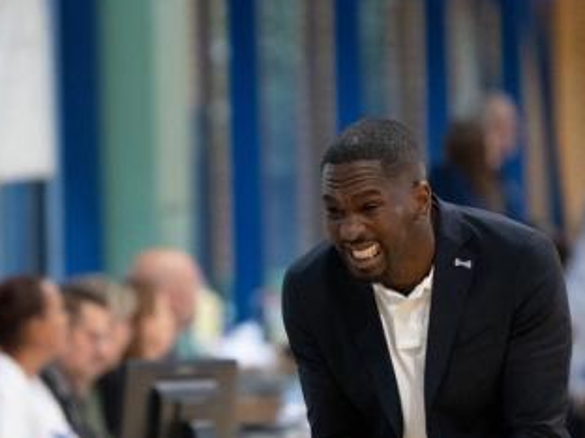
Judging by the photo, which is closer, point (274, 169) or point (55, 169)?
point (55, 169)

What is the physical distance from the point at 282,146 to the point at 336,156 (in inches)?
867

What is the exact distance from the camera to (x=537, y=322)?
8.13 m

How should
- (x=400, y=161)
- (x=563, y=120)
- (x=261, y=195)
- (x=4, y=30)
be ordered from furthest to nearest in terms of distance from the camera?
(x=563, y=120) → (x=261, y=195) → (x=4, y=30) → (x=400, y=161)

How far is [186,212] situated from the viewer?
74.2ft

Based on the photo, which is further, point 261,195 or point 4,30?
point 261,195

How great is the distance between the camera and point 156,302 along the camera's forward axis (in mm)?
17587

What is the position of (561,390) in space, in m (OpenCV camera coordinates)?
(0.42, 0.27, 8.18)

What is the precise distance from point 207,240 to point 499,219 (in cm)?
1929

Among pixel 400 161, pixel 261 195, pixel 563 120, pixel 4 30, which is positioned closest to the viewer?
pixel 400 161

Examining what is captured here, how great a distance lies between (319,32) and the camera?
30.6 metres

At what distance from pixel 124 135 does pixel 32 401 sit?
26.2 feet

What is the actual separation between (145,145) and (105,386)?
16.7 feet

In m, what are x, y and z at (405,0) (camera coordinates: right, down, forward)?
(0.73, -1.41, 34.07)

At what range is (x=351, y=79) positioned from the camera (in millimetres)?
30193

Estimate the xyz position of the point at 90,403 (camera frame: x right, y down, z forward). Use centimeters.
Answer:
(-65, 60, 1695)

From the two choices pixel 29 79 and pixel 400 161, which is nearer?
pixel 400 161

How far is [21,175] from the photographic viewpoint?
20.8 m

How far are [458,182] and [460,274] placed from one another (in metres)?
11.5

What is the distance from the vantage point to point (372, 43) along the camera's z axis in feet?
109

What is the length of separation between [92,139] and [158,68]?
42 cm

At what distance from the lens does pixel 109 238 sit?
22.2 m

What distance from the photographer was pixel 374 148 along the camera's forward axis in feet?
25.7
